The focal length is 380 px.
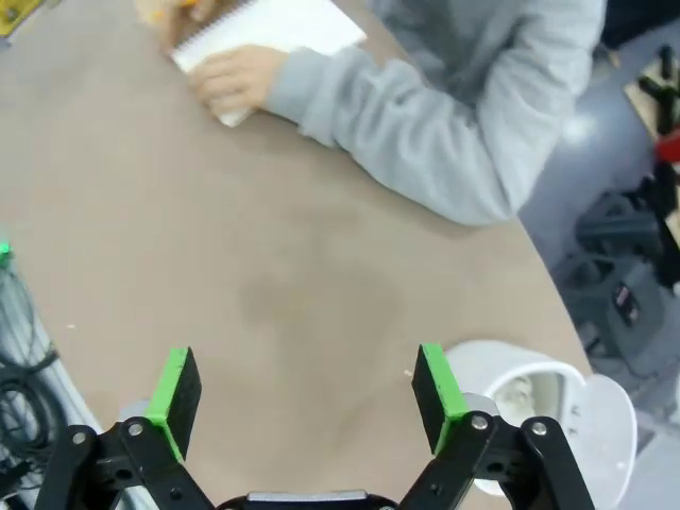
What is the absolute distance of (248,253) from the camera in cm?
42.4

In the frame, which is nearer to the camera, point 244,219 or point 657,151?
point 244,219

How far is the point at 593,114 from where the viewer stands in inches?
56.11

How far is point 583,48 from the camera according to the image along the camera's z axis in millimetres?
303

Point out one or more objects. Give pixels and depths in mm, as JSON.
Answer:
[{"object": "white bin", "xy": [531, 384], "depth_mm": 374}]

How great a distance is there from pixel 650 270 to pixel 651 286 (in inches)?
2.08

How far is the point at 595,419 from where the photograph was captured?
275mm

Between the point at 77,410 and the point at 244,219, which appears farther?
the point at 77,410

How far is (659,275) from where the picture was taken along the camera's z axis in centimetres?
100.2

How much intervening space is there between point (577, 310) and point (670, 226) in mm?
441

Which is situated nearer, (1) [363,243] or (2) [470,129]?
(2) [470,129]

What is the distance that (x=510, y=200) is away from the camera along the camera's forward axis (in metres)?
0.381

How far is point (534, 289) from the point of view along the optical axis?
0.446 metres

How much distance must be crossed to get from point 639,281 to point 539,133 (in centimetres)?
98.7

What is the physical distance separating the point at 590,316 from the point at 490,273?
0.863 m

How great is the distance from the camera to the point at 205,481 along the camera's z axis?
0.414 m

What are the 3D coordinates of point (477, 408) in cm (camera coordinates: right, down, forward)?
(4.1, 4.4, 10.7)

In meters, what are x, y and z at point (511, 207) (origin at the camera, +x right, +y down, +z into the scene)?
(0.185, -0.061, 0.389)
